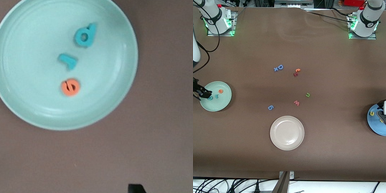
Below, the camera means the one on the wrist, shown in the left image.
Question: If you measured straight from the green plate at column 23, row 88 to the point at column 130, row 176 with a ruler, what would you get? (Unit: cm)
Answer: 25.3

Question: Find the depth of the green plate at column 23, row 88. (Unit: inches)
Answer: 15.1

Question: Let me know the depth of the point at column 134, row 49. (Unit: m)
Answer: 0.384

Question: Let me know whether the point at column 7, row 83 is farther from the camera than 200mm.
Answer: Yes

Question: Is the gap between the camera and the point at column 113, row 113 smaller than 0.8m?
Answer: Yes

